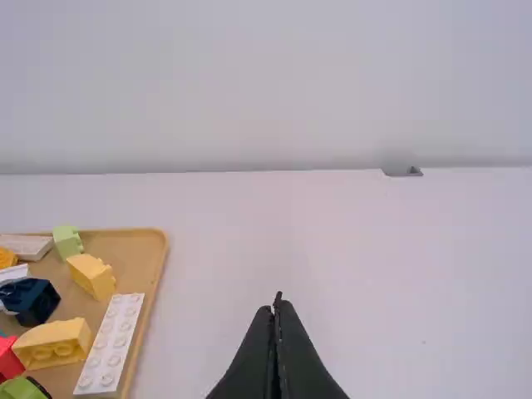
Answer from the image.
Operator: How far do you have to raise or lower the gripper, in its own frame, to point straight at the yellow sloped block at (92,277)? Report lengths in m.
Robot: The gripper should go 0.130 m down.
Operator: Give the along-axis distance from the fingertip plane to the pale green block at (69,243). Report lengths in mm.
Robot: About 239 mm.
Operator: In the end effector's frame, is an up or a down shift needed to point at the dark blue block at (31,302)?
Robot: It's down.
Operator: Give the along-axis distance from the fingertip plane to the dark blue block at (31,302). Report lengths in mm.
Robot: About 148 mm.
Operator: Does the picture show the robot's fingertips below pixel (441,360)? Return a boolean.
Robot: False.
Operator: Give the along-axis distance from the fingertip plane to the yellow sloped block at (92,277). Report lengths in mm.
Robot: About 179 mm.
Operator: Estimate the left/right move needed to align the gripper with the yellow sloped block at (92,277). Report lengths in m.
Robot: Around 0.176 m left.
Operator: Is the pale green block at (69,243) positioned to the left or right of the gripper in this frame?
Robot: Left, no doubt.
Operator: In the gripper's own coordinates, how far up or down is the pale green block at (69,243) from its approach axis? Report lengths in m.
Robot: Move the gripper 0.130 m down.
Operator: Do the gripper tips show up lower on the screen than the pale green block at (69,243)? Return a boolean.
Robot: True.
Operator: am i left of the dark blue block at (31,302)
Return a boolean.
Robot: false
